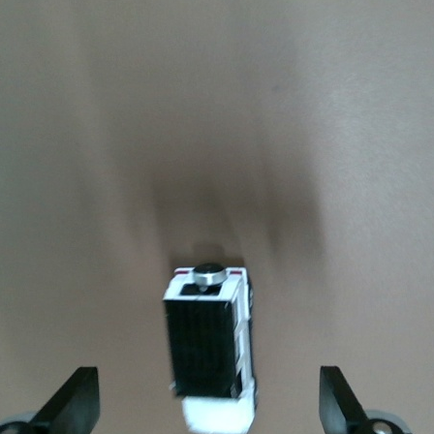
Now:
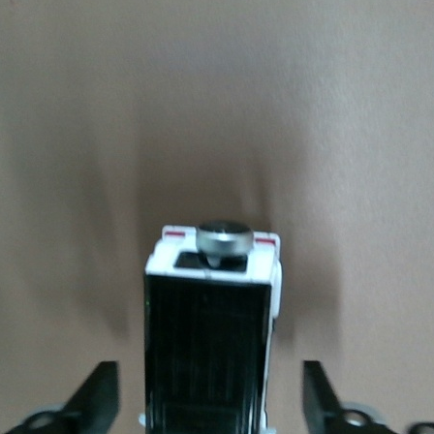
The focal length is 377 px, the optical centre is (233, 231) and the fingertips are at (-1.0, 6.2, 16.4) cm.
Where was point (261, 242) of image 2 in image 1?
[232, 274]
